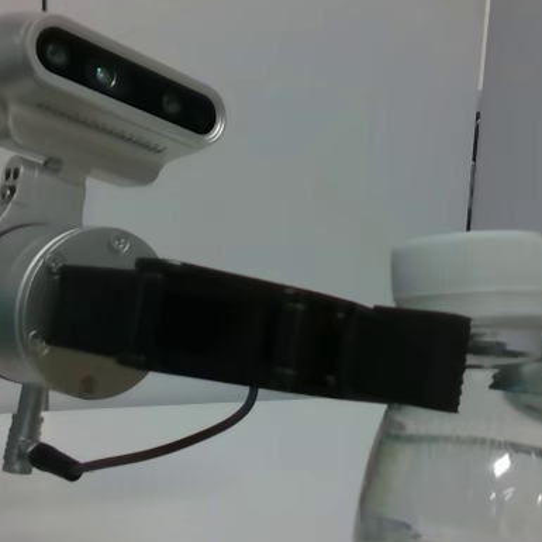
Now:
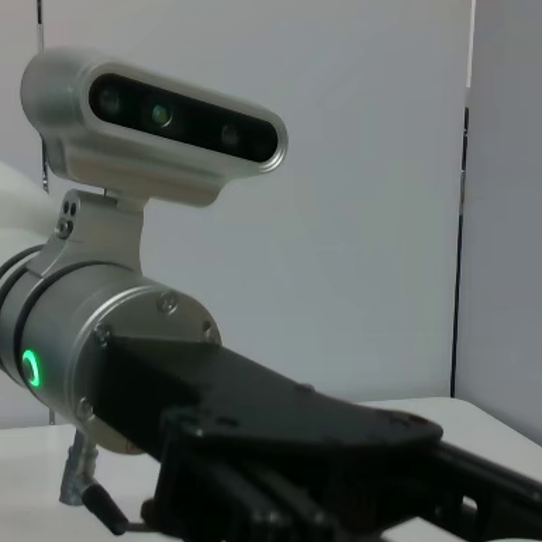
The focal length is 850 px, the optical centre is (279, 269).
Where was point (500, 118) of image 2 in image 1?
[512, 123]
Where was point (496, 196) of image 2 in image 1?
[506, 202]
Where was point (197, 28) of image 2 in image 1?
[204, 24]
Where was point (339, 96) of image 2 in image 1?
[348, 96]
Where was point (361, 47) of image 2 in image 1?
[371, 47]
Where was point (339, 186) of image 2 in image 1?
[346, 188]
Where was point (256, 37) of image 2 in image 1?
[264, 34]
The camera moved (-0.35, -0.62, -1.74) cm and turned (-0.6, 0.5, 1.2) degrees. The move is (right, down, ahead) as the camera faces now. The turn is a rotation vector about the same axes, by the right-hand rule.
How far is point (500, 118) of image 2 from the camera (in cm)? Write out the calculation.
Same point in image 1: (512, 123)
Lens distortion: small
Corrected for the turn = (512, 123) rotated by (0.6, -0.5, -1.2) degrees = (501, 109)
Disparity in y = 109 - 118 = -9 px, too small to triangulate
Depth ≈ 81.3 cm
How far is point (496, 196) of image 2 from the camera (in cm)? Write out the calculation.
Same point in image 1: (506, 202)
Lens distortion: small
Corrected for the turn = (506, 202) rotated by (0.6, -0.5, -1.2) degrees = (497, 189)
Disparity in y = 189 - 196 = -7 px, too small to triangulate
Depth ≈ 82.3 cm
